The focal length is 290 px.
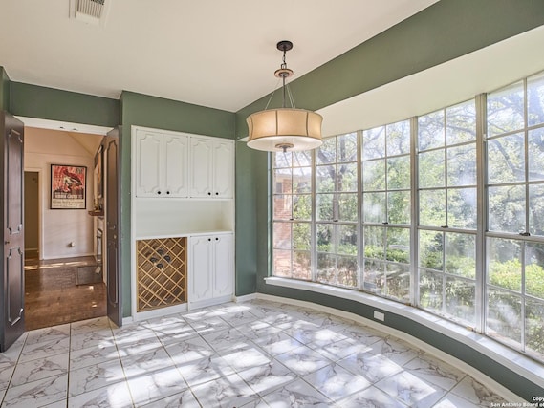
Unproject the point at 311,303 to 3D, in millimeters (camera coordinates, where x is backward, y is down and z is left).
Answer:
(-3674, 1247, -489)

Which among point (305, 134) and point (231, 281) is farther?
point (231, 281)

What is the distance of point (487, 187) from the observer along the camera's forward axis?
2317 mm

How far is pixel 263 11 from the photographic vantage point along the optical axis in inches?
78.2

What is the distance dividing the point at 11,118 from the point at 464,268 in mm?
4307

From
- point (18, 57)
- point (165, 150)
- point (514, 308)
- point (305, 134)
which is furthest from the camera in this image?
point (165, 150)

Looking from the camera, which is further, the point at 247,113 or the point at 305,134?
the point at 247,113

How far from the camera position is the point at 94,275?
17.2 feet

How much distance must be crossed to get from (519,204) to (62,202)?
26.6 feet

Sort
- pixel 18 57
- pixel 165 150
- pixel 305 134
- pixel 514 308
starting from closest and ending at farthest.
pixel 305 134 → pixel 514 308 → pixel 18 57 → pixel 165 150

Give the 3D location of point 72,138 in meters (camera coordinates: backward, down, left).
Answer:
(-6.83, -1.56, 4.73)

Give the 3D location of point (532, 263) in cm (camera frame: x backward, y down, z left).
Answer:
(-201, 40, -176)

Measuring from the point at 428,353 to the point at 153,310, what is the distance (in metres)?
2.93

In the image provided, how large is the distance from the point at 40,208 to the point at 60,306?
12.8 ft

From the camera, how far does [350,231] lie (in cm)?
343

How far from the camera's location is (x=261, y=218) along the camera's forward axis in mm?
4131

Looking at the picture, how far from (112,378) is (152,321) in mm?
1156

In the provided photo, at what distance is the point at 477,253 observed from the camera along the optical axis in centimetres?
235

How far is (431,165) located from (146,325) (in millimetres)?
3388

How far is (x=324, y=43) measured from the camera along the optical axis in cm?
241

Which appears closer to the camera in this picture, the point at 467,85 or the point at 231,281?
the point at 467,85

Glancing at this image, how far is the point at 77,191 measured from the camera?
22.7 ft

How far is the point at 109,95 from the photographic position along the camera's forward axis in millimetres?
3405
